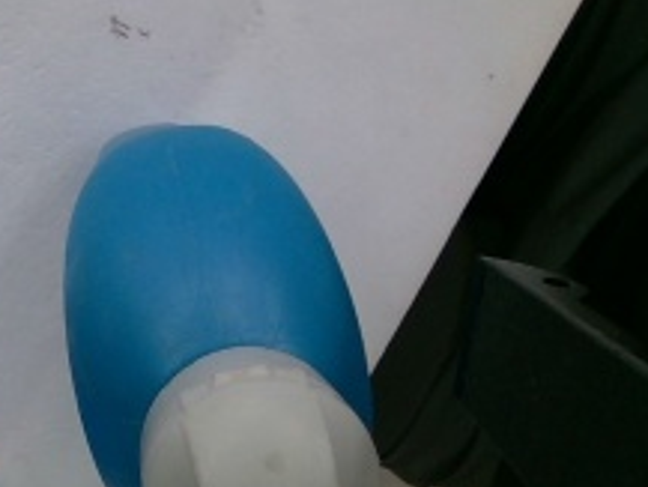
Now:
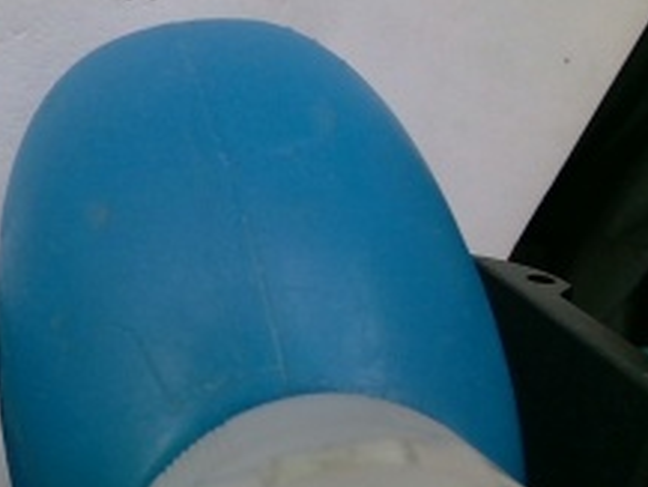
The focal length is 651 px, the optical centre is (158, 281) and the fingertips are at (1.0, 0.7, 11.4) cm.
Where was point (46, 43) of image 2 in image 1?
[61, 75]
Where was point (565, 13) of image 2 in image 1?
[488, 37]
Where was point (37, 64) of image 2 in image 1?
[54, 93]
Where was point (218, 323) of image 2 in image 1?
[190, 313]
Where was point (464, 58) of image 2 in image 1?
[404, 77]
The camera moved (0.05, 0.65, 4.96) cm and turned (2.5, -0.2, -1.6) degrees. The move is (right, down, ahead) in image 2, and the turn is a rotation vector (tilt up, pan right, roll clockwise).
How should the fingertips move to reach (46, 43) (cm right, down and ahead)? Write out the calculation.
Same point in image 1: (61, 75)
Lens distortion: small
Without the rotation = (61, 75) rotated by (-2.5, 0.2, 1.6) degrees = (70, 103)
Disparity in y = 103 − 43 = 60 px
Pixels from centre = 103 − 281 = -178 px
Depth = (focal length × move down − pixels from centre × move ahead) ÷ disparity = (651 × 0.65 − (-178) × 4.96) ÷ 60 = (423.15 − (-882.88)) ÷ 60 = 1306.03 ÷ 60 = 21.8 cm
Right of the camera = (x − centre x) × depth ÷ focal length = (46 − 158) × 21.8 ÷ 651 = -3.8 cm
Down from the camera = (y − centre y) × depth ÷ focal length = (43 − 281) × 21.8 ÷ 651 = -8.0 cm
Offset = (right, down, depth) − fingertips = (-3.8, -8.0, 21.8) − (1.0, 0.7, 11.4) = (-4.8, -8.7, 10.4) cm
Between the fingers? no
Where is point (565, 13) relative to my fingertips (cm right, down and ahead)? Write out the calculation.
Same point in image 1: (488, 37)
Lens distortion: small
Without the rotation = (488, 37) rotated by (-2.5, 0.2, 1.6) degrees = (492, 78)
Disparity in x = 492 − 565 = -73 px
Pixels from centre = 492 − 158 = 334 px
Depth = (focal length × move right − pixels from centre × move ahead) ÷ disparity = (651 × 0.05 − 334 × 4.96) ÷ (-73) = (32.55 − 1656.64) ÷ (-73) = -1624.09 ÷ (-73) = 22.2 cm
Right of the camera ≈ 14.0 cm
Down from the camera ≈ -9.3 cm
Offset = (right, down, depth) − fingertips = (14.0, -9.3, 22.2) − (1.0, 0.7, 11.4) = (13.0, -10.0, 10.8) cm
Between the fingers? no
